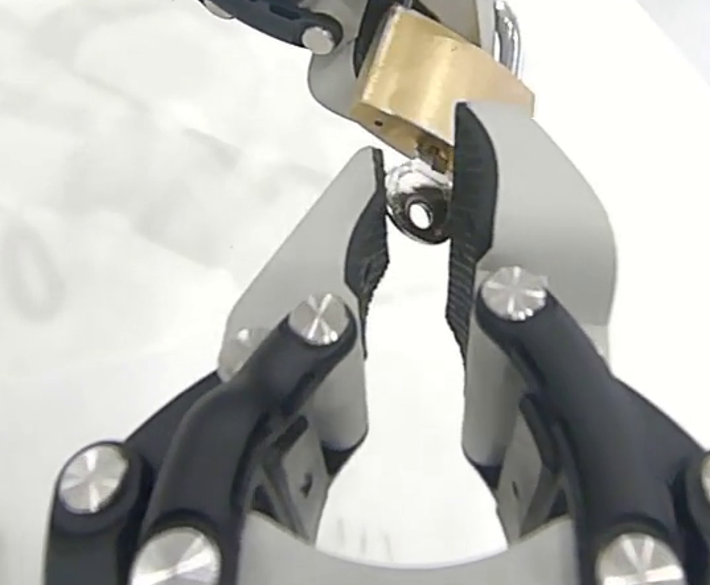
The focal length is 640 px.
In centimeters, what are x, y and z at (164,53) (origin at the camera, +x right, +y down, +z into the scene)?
(-8.3, -10.3, 26.4)

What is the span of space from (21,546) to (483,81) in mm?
195

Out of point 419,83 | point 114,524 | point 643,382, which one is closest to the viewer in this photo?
point 114,524

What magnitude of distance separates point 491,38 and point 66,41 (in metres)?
0.195

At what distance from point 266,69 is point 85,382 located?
15.0 cm

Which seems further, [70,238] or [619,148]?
[619,148]

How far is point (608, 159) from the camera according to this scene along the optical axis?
326 millimetres

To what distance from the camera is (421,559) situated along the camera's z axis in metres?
0.241

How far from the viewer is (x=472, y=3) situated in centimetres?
12.8

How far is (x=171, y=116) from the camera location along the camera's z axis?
0.846 ft

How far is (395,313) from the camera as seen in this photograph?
0.265m

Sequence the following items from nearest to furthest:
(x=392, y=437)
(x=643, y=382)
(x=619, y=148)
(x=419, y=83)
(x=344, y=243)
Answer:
(x=344, y=243) → (x=419, y=83) → (x=392, y=437) → (x=643, y=382) → (x=619, y=148)

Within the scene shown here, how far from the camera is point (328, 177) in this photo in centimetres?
27.2

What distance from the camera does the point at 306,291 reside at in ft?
0.316

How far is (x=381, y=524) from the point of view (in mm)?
241

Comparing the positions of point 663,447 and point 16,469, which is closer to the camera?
point 663,447

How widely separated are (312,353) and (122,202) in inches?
7.23

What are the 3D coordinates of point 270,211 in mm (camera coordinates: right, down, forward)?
(-33, -33, 261)

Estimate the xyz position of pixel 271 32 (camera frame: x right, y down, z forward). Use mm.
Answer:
(-18, -58, 134)

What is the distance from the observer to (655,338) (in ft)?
0.999

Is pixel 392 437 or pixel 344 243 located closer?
pixel 344 243

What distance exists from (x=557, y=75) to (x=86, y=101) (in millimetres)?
243
